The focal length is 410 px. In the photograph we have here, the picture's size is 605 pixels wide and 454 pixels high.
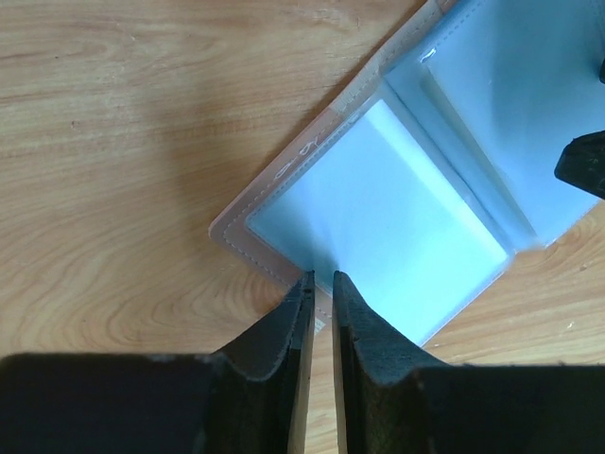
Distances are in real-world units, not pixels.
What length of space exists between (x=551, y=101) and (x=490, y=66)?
2.6 cm

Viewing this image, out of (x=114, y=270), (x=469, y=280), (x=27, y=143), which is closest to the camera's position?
(x=27, y=143)

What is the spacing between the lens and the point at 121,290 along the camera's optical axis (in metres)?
0.143

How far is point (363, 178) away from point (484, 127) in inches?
1.68

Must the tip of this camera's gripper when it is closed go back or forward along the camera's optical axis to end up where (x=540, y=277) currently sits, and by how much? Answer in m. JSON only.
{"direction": "forward", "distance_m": 0.033}

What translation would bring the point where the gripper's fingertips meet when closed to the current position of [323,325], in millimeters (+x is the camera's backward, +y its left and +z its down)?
(-17, -2, 21)

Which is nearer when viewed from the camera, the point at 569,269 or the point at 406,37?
the point at 406,37

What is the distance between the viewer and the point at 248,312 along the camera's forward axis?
0.157 meters

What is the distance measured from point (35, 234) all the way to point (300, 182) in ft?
0.272

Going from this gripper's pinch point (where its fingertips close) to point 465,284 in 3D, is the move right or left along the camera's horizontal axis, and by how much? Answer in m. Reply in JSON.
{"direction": "right", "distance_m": 0.061}

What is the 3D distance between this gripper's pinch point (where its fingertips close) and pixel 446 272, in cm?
5.2

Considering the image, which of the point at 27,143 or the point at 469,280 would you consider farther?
the point at 469,280

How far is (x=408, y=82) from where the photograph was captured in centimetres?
12.7

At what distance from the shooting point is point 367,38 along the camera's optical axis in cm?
12.2

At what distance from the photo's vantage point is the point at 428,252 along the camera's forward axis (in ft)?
0.510

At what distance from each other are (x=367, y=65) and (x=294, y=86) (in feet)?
0.077

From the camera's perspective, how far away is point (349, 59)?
4.86 inches

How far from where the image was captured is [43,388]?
32 millimetres

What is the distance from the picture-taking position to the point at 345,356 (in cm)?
8.3

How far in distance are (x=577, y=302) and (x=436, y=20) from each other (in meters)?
0.157

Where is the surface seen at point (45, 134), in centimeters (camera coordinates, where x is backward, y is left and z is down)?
(-11.7, 7.1, -2.6)

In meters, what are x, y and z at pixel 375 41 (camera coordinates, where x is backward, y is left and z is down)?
(-0.123, -0.022, -0.056)

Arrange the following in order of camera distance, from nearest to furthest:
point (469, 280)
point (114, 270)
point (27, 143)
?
point (27, 143) < point (114, 270) < point (469, 280)

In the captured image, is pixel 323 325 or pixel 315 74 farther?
pixel 323 325

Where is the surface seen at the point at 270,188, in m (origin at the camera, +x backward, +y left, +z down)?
(-0.136, 0.010, -0.013)

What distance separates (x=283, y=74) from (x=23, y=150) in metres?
0.076

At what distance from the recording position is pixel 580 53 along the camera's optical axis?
125 millimetres
